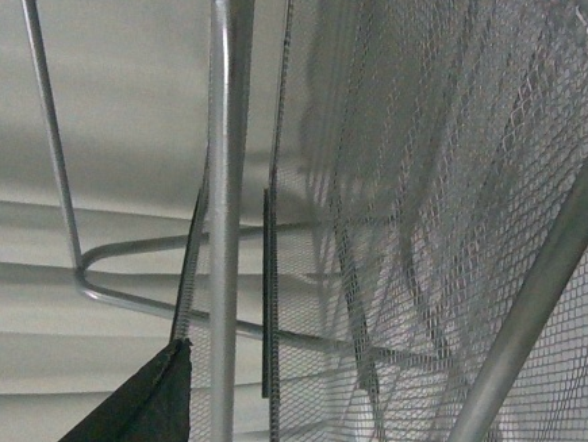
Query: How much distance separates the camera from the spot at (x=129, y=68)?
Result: About 43.6 cm.
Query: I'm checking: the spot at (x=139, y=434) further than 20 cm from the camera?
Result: no
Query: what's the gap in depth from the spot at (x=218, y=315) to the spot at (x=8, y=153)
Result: Roughly 30.9 cm farther from the camera.
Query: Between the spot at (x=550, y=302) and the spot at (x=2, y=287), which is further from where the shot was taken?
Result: The more distant is the spot at (x=2, y=287).
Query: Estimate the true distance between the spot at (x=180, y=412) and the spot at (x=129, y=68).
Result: That's roughly 39.0 cm.
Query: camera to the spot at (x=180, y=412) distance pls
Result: About 9.5 cm.
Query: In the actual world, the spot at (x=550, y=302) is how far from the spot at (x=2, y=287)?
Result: Around 51.8 cm.
